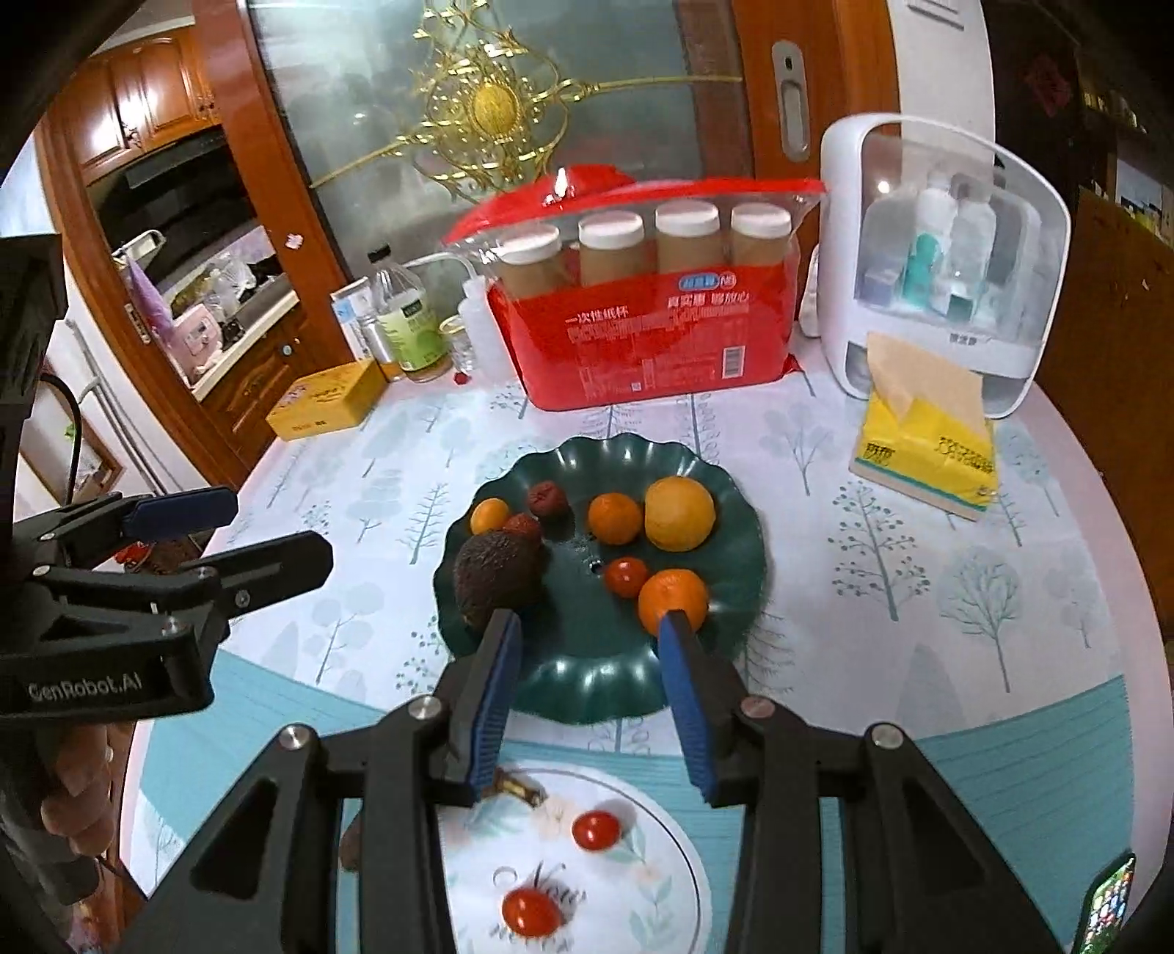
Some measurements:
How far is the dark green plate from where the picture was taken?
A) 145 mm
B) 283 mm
B) 283 mm

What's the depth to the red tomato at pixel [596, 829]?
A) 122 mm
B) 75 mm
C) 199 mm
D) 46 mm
C) 199 mm

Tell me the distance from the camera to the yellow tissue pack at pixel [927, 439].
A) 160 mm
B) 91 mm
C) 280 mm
C) 280 mm

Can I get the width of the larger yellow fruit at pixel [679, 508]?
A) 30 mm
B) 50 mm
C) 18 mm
B) 50 mm

